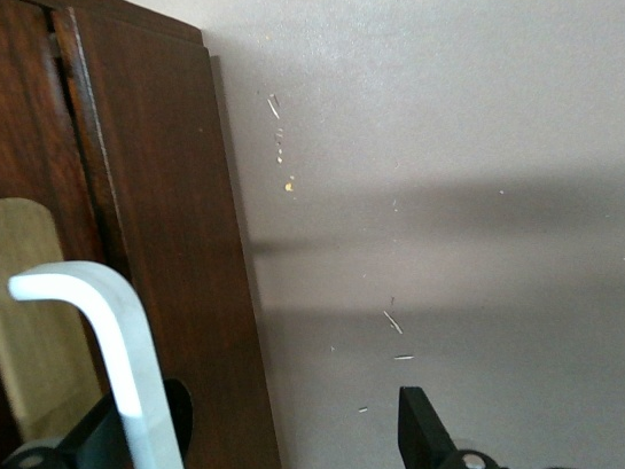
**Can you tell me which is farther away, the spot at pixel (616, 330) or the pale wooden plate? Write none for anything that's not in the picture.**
spot at pixel (616, 330)

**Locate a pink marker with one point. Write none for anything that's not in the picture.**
none

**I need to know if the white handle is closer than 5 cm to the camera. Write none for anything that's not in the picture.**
No.

